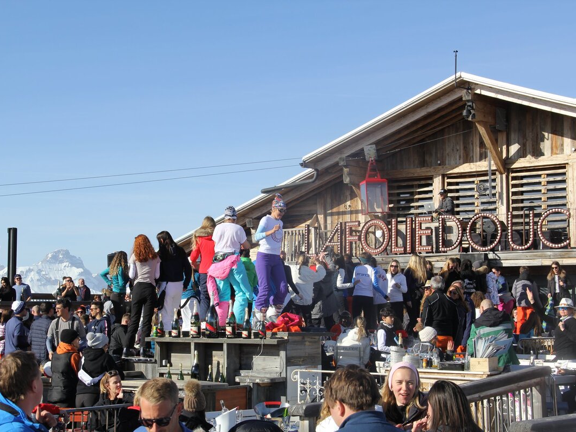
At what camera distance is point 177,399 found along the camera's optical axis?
443cm

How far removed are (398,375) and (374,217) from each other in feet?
49.1

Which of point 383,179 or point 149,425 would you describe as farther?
point 383,179

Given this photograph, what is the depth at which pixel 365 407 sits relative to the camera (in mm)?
4247

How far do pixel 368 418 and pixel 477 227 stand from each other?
15.2 m

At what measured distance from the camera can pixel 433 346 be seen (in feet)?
34.1

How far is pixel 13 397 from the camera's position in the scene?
14.4 ft

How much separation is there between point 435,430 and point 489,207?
15.5 meters

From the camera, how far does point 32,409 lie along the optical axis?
4.52 m

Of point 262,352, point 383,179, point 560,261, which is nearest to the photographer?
point 262,352

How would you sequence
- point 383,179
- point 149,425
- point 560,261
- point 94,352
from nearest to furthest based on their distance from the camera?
1. point 149,425
2. point 94,352
3. point 560,261
4. point 383,179

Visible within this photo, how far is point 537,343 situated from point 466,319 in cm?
188

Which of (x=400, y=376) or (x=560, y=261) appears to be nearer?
(x=400, y=376)

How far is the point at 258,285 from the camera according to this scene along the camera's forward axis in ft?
41.2

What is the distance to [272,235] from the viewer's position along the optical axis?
1227 cm

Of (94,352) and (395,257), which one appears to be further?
(395,257)

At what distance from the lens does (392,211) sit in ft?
69.5

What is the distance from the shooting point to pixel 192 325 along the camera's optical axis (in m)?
11.9

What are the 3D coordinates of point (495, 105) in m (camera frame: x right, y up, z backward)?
(5.13, 2.74, -19.38)

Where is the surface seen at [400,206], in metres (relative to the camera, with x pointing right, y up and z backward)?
(3.04, 0.25, -21.11)

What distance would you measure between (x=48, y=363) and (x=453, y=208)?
37.4ft

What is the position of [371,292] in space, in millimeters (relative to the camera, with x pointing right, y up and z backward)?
(1577, -1459, -14862)

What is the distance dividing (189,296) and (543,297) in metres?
9.60
